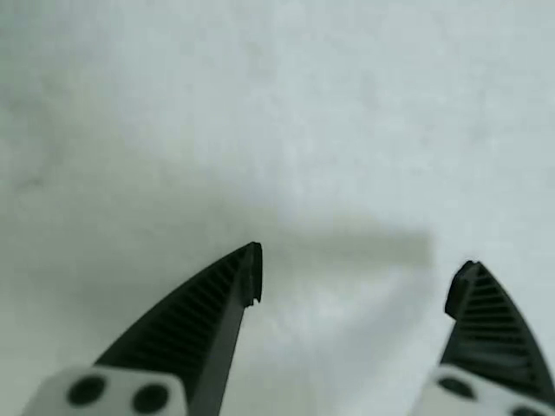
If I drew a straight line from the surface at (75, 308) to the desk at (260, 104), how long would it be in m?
About 0.095m
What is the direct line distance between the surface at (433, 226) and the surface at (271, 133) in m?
About 0.062m
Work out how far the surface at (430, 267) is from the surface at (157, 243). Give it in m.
About 0.093m
